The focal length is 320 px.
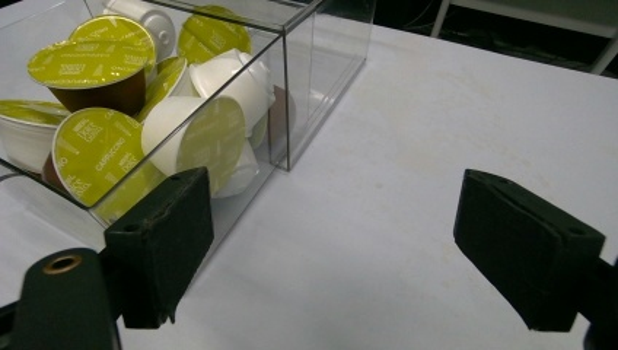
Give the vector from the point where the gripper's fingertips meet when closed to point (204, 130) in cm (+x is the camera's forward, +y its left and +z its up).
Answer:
(3.0, 5.5, 2.6)

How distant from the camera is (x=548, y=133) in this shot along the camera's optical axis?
0.938ft

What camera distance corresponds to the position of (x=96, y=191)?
131mm

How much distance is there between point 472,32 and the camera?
1.795 meters

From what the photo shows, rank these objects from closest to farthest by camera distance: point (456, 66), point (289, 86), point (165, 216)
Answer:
1. point (165, 216)
2. point (289, 86)
3. point (456, 66)

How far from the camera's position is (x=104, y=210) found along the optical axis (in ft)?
0.344

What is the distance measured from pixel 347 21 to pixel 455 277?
0.209 metres

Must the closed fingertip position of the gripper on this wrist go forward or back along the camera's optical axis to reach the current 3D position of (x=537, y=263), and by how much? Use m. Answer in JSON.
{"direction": "back", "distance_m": 0.046}

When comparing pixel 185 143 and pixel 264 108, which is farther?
pixel 264 108

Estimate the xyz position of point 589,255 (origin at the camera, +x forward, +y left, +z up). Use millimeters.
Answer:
(61, -55, -16)

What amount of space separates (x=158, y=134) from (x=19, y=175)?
5.0 cm

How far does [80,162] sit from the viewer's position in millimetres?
130

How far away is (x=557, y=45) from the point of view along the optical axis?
5.588 ft

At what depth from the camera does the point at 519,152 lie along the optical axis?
26.9 cm

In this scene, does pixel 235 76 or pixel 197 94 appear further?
pixel 197 94

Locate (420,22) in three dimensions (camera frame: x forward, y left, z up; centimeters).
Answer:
(174.1, -61.9, 84.0)

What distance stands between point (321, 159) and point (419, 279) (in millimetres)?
113

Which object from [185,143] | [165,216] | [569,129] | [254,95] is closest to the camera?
[165,216]

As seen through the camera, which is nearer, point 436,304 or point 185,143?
point 185,143

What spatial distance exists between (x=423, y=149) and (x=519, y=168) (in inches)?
3.05

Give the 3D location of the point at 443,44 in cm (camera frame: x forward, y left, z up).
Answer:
(39.2, -16.8, 16.2)

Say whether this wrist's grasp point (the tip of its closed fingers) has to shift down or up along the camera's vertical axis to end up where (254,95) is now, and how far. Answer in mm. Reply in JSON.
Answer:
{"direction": "up", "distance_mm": 49}

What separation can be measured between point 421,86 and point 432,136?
77mm

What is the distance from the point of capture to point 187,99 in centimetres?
15.1

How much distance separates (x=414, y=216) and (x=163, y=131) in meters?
0.168

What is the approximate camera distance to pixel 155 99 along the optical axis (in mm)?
169

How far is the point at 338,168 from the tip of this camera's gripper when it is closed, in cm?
13.8
